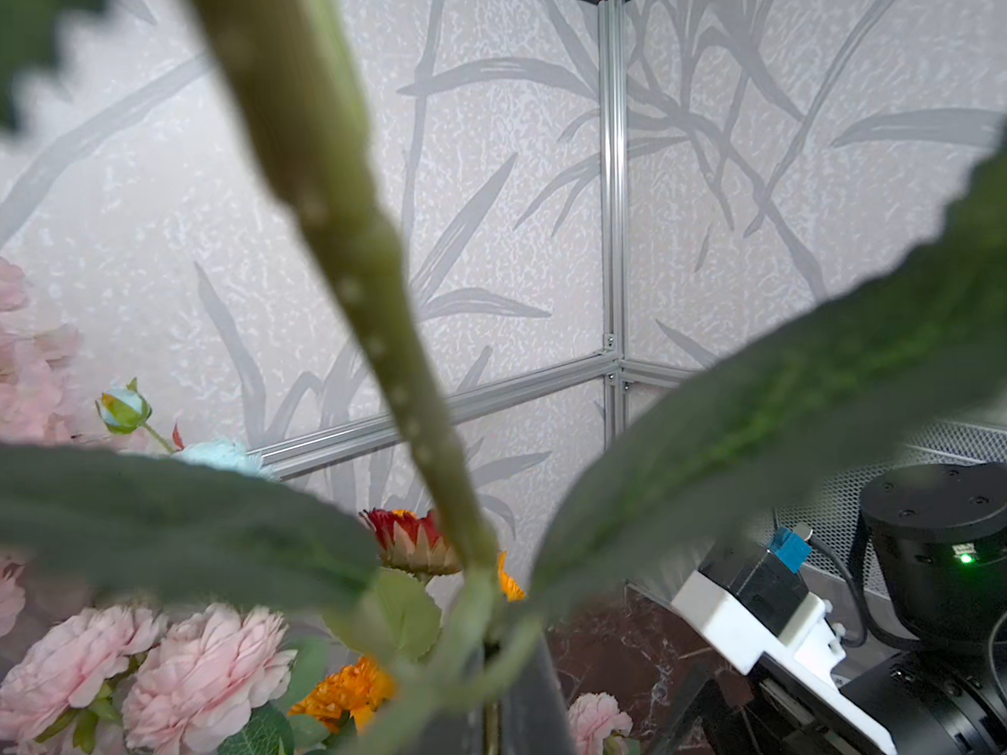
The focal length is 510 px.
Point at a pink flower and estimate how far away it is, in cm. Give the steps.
Location: (217, 669)
Edges: (167, 636), (242, 726)
Size in the image = √((242 − 167)² + (726 − 636)²) = 117 px
True size ≈ 5.7 cm
Depth = focal length × true size / size in the image = 510 × 5.7 / 117 = 24.8 cm
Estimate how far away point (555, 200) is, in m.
0.828
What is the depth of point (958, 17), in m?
0.544
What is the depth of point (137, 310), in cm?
50.1
